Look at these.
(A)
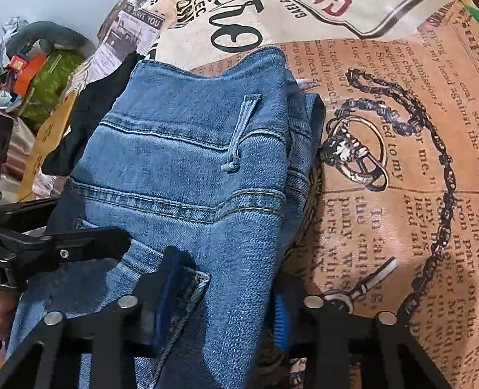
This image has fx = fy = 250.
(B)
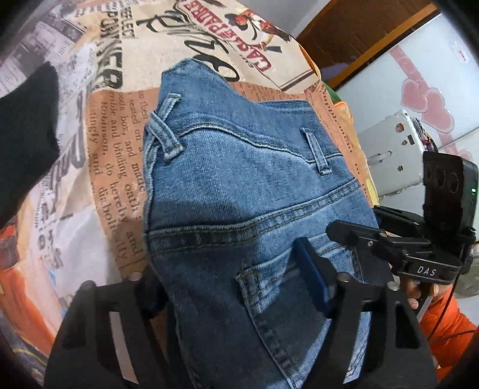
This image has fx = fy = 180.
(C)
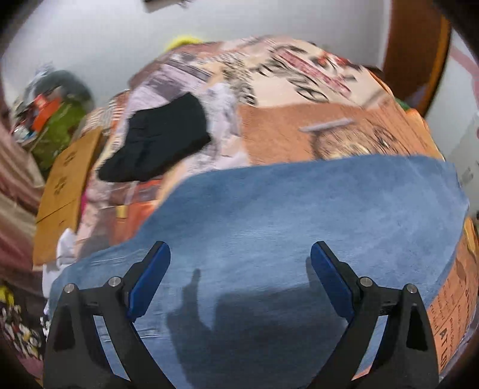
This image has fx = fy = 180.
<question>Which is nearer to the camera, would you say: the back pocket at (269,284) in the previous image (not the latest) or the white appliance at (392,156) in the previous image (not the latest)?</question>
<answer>the back pocket</answer>
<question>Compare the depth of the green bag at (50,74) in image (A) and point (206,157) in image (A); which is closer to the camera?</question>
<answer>point (206,157) in image (A)</answer>
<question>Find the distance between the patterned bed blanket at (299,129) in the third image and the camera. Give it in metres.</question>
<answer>approx. 0.266 m</answer>
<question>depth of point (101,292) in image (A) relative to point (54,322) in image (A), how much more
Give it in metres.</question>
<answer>approx. 0.070 m</answer>
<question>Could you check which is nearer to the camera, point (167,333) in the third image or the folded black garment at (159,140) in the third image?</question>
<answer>point (167,333) in the third image</answer>
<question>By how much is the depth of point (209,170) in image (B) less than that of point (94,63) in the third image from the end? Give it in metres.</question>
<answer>0.422 m</answer>
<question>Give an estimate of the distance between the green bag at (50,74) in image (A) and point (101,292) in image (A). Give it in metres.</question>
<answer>approx. 1.617 m</answer>
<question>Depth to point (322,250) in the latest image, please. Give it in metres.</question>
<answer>approx. 0.095 m</answer>
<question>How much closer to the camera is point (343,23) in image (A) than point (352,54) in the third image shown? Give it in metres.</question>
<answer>1.053 m</answer>
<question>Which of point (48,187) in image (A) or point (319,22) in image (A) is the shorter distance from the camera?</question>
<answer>point (319,22) in image (A)</answer>
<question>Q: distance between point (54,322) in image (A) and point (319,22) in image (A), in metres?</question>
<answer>approx. 0.288 m</answer>
